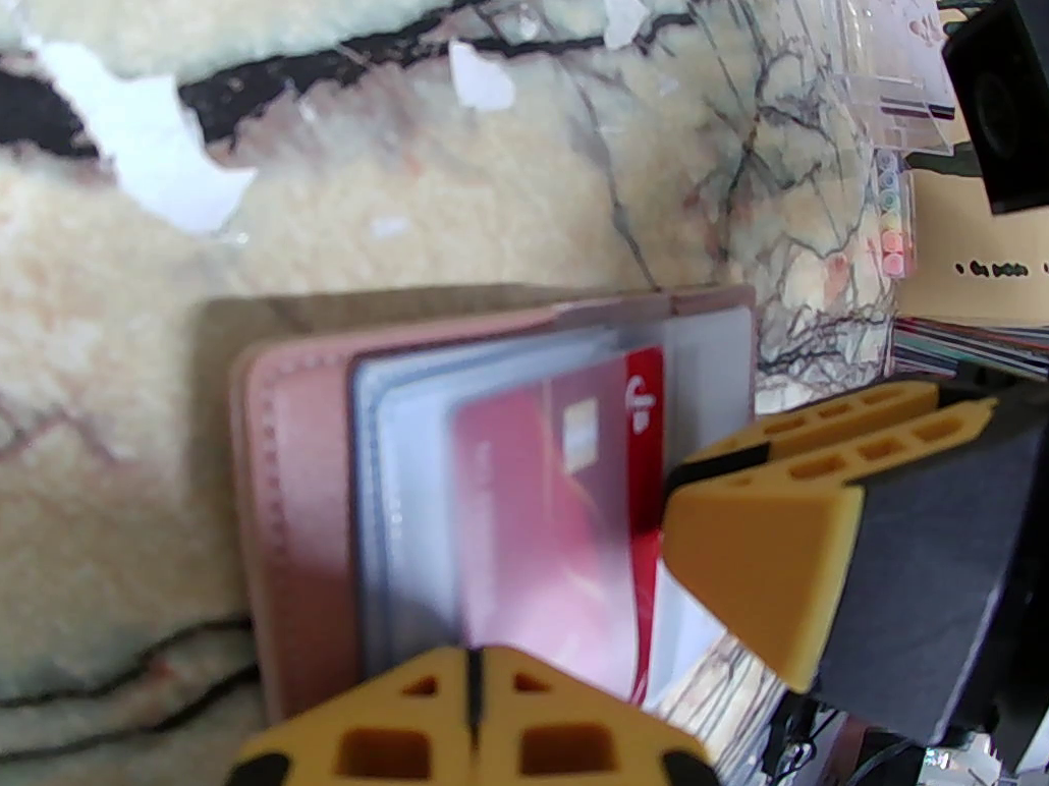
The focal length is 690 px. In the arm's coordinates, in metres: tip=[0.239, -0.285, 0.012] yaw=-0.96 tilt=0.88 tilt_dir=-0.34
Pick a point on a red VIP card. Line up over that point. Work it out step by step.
Red VIP card: at (544, 497)
Where the gripper would land: (400, 635)
Offset right in the picture ≈ 0.019 m
Offset up in the picture ≈ 0.021 m
Picture right, in the arm's axes = (cos(yaw), sin(yaw)) = (cos(-0.96), sin(-0.96)) = (0.574, -0.819)
Picture up, in the arm's axes = (-sin(yaw), cos(yaw)) = (0.819, 0.574)
Move = offset right × picture right + offset up × picture up = 0.019 × (0.574, -0.819) + 0.021 × (0.819, 0.574) = (0.028, -0.004) m
New position = tip + move = (0.239, -0.285) + (0.028, -0.004) = (0.267, -0.289) m
Length of the move = √(0.028² + (-0.004)²) = 0.028 m
Lined up to begin with (within 0.02 m)? 0.028 ≥ 0.02, so no
